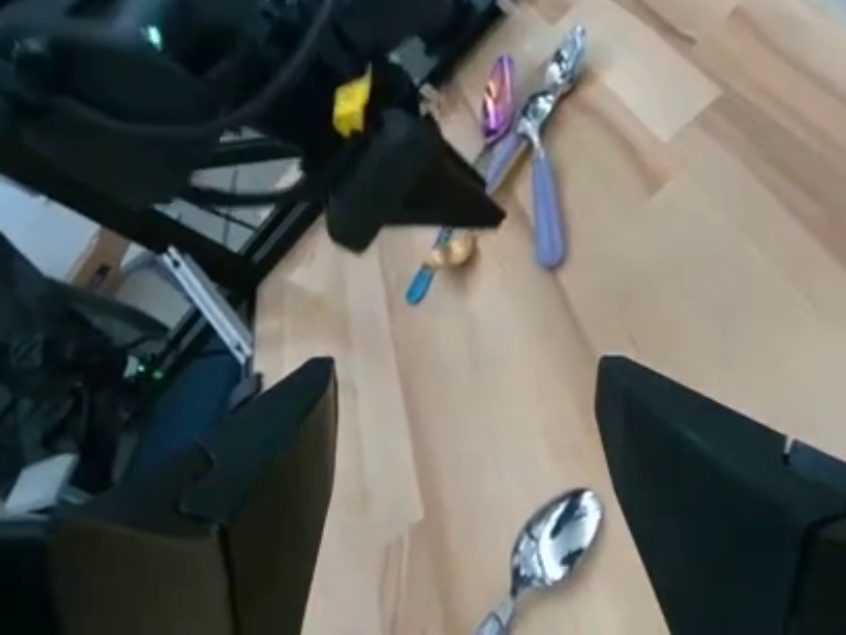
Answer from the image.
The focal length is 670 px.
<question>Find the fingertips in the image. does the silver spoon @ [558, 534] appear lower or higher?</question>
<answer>lower</answer>
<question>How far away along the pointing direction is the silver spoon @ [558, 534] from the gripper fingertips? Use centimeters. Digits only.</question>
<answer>15.0</answer>
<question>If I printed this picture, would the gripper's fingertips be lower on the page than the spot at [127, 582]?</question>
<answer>no</answer>
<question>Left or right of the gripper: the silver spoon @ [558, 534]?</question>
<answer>right</answer>
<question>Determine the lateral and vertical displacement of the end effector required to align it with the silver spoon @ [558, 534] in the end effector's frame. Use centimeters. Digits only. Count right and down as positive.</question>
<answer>(5.7, 16.9)</answer>
